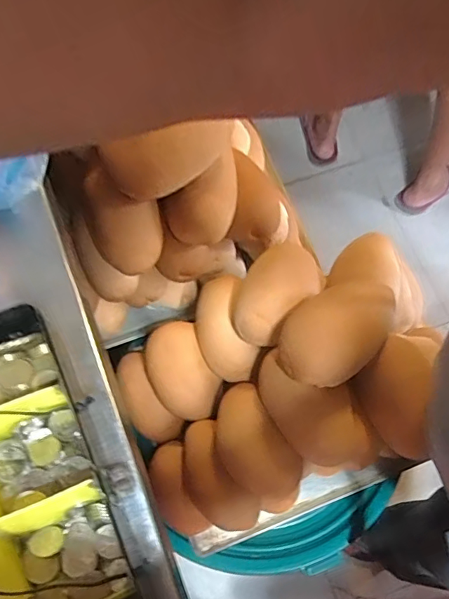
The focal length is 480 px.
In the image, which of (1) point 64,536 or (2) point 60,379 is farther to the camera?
(2) point 60,379

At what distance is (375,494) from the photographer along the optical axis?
608mm

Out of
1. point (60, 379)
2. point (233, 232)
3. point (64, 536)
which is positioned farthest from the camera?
point (233, 232)

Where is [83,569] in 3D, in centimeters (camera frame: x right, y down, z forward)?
(-10.1, 19.0, 30.3)

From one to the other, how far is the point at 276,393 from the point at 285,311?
3.41 inches

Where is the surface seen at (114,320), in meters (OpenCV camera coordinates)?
(-0.157, 0.046, 0.728)

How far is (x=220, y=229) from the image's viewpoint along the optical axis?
0.652 metres

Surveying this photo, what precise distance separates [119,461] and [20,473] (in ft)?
0.231

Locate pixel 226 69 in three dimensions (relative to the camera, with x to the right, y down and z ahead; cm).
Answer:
(0.2, -7.0, 19.4)

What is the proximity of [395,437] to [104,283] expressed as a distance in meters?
0.399

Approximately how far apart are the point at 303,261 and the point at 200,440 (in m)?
0.248

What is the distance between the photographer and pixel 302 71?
19.8 cm

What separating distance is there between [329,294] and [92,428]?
0.265 metres

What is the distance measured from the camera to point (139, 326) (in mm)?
759

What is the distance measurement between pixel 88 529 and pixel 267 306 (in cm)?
28.7

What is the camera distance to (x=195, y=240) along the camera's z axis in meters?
0.648

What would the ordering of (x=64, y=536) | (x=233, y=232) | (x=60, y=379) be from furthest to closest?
(x=233, y=232)
(x=60, y=379)
(x=64, y=536)

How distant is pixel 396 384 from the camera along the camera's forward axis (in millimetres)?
502

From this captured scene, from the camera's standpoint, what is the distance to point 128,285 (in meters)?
0.662

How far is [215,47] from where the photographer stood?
0.188 m

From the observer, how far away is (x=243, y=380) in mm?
574

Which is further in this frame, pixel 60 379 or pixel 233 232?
pixel 233 232
